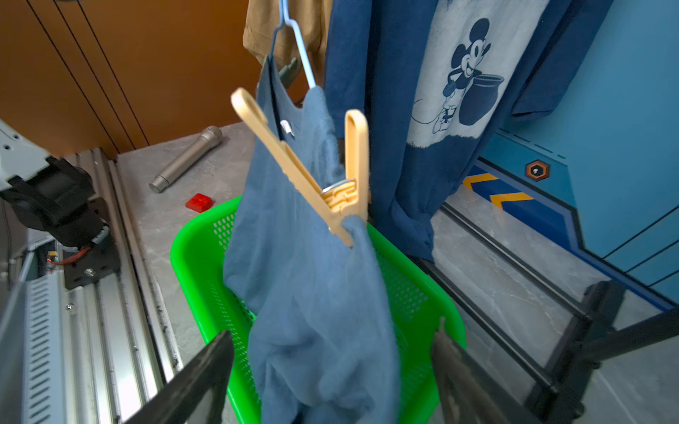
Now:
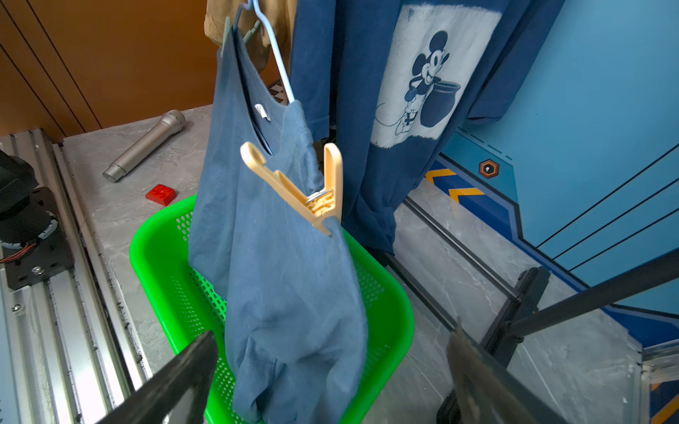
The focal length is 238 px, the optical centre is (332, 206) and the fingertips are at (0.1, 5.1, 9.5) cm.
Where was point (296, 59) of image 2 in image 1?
[331, 49]
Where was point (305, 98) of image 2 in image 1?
[340, 88]
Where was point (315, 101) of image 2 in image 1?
[349, 93]
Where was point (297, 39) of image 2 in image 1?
[334, 29]
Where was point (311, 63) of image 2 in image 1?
[347, 52]
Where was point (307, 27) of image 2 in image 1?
[344, 14]
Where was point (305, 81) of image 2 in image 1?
[340, 70]
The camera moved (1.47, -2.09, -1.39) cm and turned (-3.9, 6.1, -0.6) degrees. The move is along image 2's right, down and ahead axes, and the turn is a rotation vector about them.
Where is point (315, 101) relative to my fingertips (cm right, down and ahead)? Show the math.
Same point in image 1: (349, 93)
Lens distortion: small
Corrected for the turn = (349, 93) rotated by (3.9, -6.1, 0.6) degrees = (325, 73)
Disparity in y = 73 - 101 = -28 px
Pixels from centre = 73 - 206 = -133 px
Depth = (focal length * move down - pixels from centre * move ahead) / disparity = (238 * (-2.09) - (-133) * (-1.39)) / (-28) = (-497.42 - 184.87) / (-28) = -682.29 / (-28) = 24.4 cm
Right of the camera: about -1.8 cm
Down from the camera: about -10.1 cm
From the fingertips = (right, down, depth) - fingertips = (-1.8, -10.1, 24.4) - (0.1, 5.1, 9.5) = (-1.9, -15.2, 14.9) cm
Is that point where the fingertips would close? no
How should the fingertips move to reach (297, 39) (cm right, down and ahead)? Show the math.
Same point in image 1: (334, 29)
Lens distortion: small
Corrected for the turn = (334, 29) rotated by (3.9, -6.1, 0.6) degrees = (310, 1)
Disparity in y = 1 - 39 = -38 px
Pixels from centre = 1 - 206 = -205 px
Depth = (focal length * move down - pixels from centre * move ahead) / disparity = (238 * (-2.09) - (-205) * (-1.39)) / (-38) = (-497.42 - 284.95) / (-38) = -782.37 / (-38) = 20.6 cm
Right of the camera: about -3.0 cm
Down from the camera: about -13.6 cm
From the fingertips = (right, down, depth) - fingertips = (-3.0, -13.6, 20.6) - (0.1, 5.1, 9.5) = (-3.1, -18.7, 11.1) cm
Is that point where the fingertips would close? no
